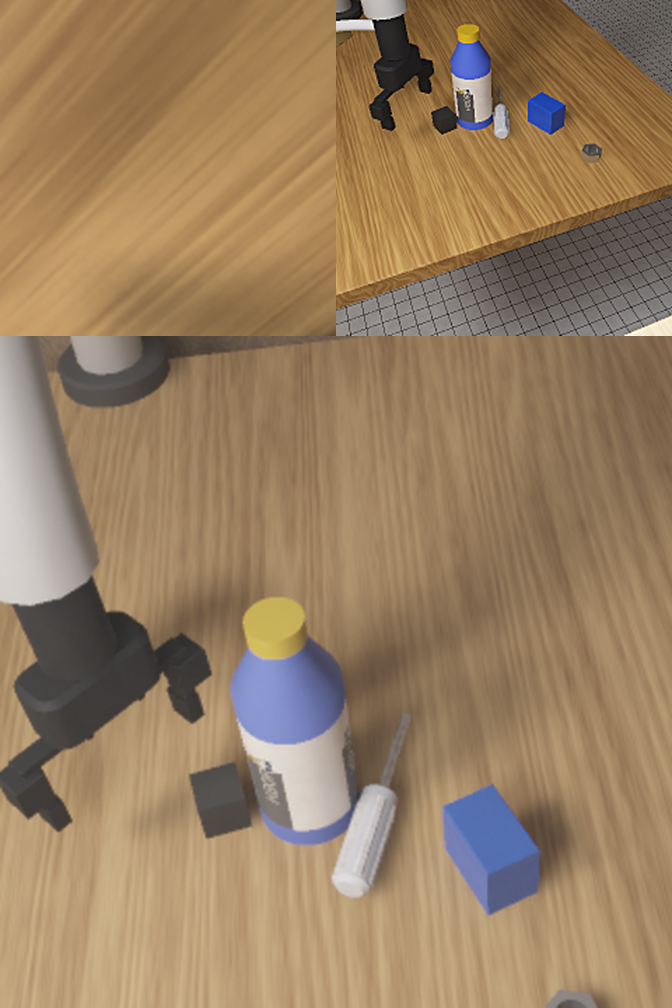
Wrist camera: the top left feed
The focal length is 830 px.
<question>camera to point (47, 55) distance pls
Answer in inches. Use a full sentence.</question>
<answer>Looking through the camera, point (47, 55) is about 5.1 inches away.</answer>
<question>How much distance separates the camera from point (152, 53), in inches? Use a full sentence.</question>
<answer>The z-distance from the camera to point (152, 53) is 5.2 inches.</answer>
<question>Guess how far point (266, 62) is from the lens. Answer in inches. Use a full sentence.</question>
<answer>The estimated depth of point (266, 62) from the camera is 5.3 inches.</answer>
